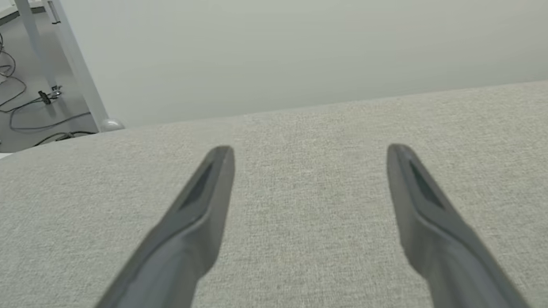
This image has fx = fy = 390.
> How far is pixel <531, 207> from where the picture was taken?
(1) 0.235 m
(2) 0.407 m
1
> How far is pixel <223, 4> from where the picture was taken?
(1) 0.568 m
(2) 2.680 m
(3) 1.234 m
1
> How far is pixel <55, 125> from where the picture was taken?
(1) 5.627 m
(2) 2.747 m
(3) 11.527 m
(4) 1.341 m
4
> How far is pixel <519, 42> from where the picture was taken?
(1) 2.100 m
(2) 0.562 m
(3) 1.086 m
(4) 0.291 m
2
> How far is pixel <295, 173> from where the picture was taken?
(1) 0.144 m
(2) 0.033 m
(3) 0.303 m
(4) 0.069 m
3
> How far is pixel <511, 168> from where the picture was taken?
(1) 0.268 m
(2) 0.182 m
1
